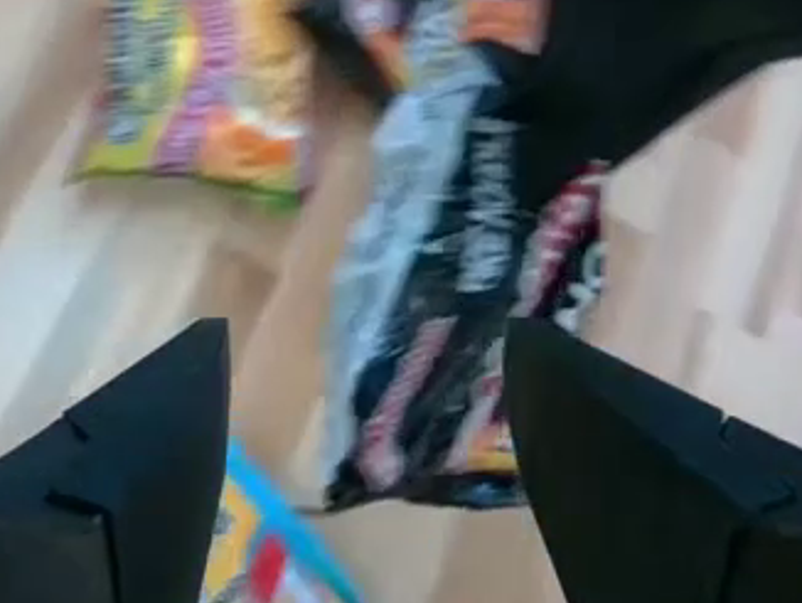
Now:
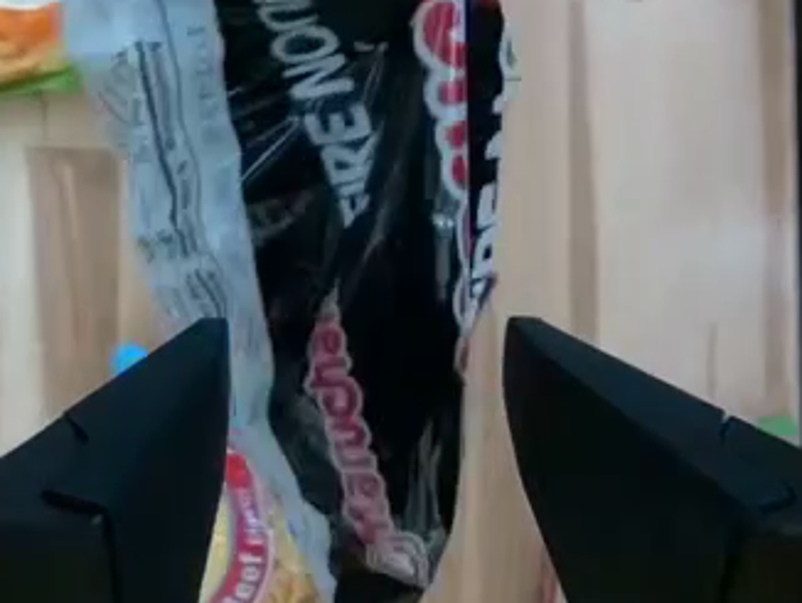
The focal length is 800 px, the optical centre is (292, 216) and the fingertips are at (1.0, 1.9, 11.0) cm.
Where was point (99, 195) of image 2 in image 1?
[248, 301]
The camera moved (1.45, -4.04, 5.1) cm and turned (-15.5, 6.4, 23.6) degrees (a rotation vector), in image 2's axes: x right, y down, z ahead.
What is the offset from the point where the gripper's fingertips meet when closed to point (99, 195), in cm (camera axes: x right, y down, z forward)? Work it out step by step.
Match in image 1: (248, 301)
Lens distortion: small
Without the rotation = (248, 301) rotated by (15.5, -6.4, -23.6) degrees = (153, 118)
Shift in y = 118 - 195 = -77 px
Pixels from centre = 118 - 216 = -98 px
Depth = (focal length · move down - pixels from centre · move ahead) / shift = (800 · (-4.04) - (-98) · 5.1) / (-77) = (-3232 - (-499.8)) / (-77) = -2732.2 / (-77) = 35.5 cm
Right of the camera = (x - centre x) · depth / focal length = (99 - 292) · 35.5 / 800 = -8.6 cm
Down from the camera = (y - centre y) · depth / focal length = (195 - 216) · 35.5 / 800 = -0.9 cm
Offset = (right, down, depth) - fingertips = (-8.6, -0.9, 35.5) - (1.0, 1.9, 11.0) = (-9.6, -2.8, 24.5) cm
Between the fingers? no
